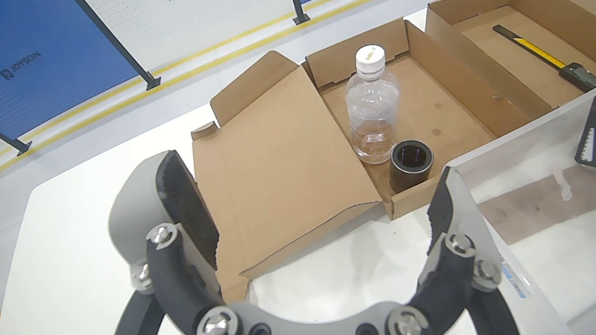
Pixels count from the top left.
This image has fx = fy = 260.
**what depth is the bottle at
(in centimetres)**
30.7 centimeters

**What's the straight distance from the bottle near (372, 113) over to the caliper near (544, 57) (centimetres)?**
38.1 centimeters

**The caliper — depth (centimetres)?**
43.0 centimeters

**Is the bottle more than 5 centimeters in width? Reply YES or NO.**
YES

